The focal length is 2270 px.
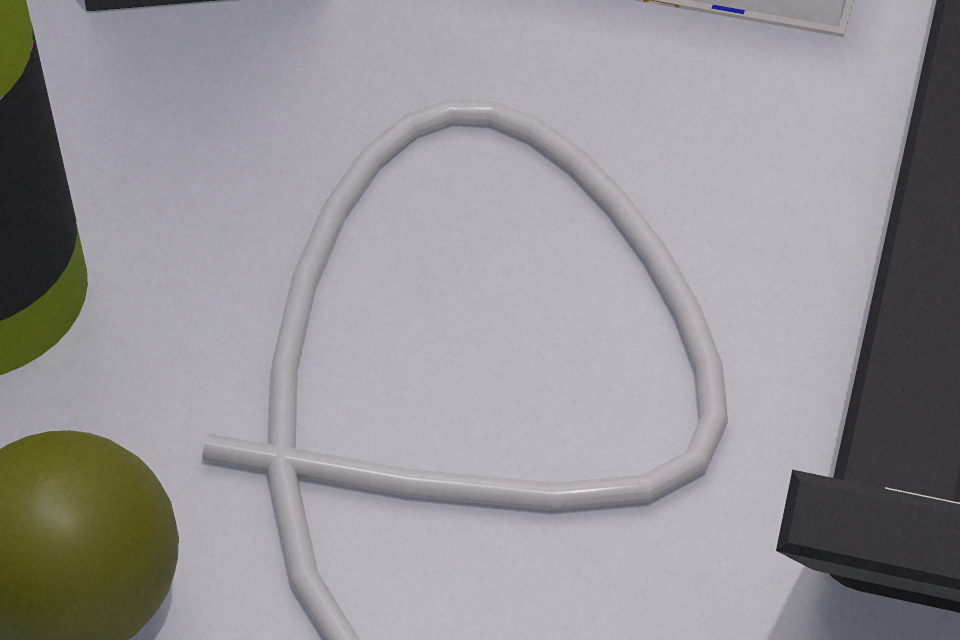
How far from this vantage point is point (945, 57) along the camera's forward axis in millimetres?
479

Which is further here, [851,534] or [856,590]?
[856,590]

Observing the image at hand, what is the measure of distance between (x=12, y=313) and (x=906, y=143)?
183 mm

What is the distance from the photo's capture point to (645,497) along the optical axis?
41.7 centimetres

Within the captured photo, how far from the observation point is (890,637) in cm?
40.1

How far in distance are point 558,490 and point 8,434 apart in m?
0.106

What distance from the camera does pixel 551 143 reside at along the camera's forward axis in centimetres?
47.4

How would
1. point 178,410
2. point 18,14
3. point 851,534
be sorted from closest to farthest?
1. point 851,534
2. point 18,14
3. point 178,410

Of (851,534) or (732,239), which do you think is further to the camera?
(732,239)

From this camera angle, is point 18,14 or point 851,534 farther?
point 18,14

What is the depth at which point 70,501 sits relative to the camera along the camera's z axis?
375mm

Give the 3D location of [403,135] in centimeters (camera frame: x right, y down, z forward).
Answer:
(-1.6, -3.9, 47.7)

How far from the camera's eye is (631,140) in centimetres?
48.1

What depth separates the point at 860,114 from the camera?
19.09 inches

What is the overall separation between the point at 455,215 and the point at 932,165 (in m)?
0.098

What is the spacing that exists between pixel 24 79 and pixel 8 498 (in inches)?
3.05

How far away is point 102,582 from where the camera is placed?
14.77 inches

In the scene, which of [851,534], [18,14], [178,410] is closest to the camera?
[851,534]

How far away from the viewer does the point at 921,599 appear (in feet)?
1.317

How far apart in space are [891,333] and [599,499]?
0.065m

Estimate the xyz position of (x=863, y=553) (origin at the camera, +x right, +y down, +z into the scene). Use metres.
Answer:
(0.036, 0.022, 0.216)

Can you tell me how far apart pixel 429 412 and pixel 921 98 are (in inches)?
4.94

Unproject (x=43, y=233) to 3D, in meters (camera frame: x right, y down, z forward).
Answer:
(-0.082, -0.016, 0.427)
